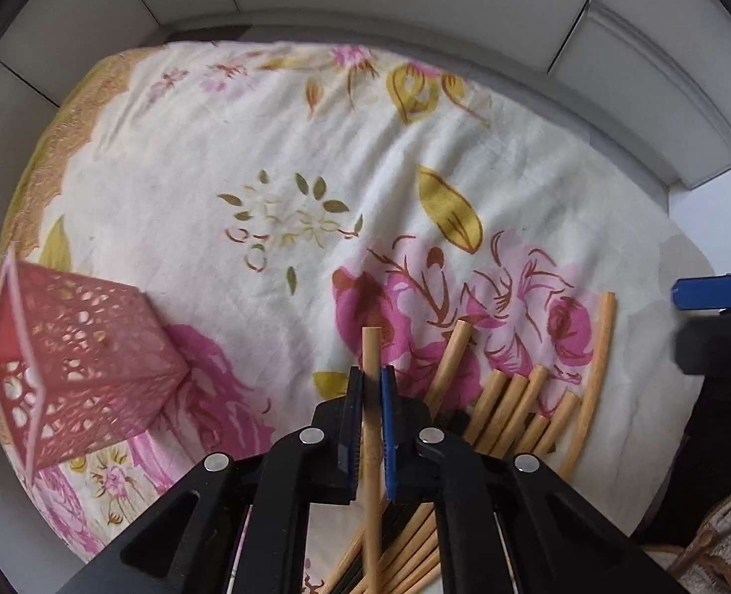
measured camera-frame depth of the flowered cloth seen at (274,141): 160 millimetres.
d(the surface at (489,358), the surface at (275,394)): 108 millimetres.
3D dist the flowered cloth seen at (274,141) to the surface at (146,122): 139 millimetres.
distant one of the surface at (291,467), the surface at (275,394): The surface at (275,394).
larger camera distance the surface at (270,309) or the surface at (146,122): The surface at (146,122).
